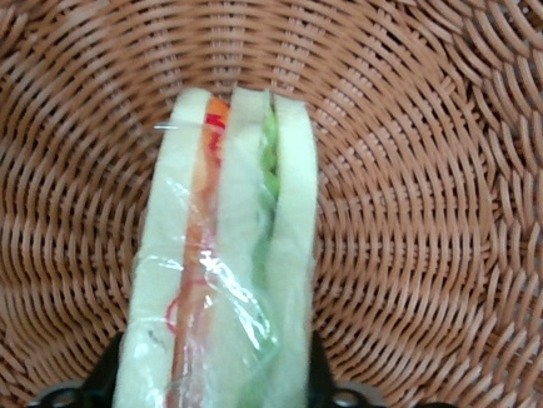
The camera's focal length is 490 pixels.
please estimate depth for point column 172, row 232
Answer in cm.
13.2
Any sandwich in view? Yes or no?
yes
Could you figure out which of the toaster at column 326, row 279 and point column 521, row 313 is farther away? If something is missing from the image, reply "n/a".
n/a
Please report the distance between the lens and point column 265, row 105. Answer in cm.
16.7
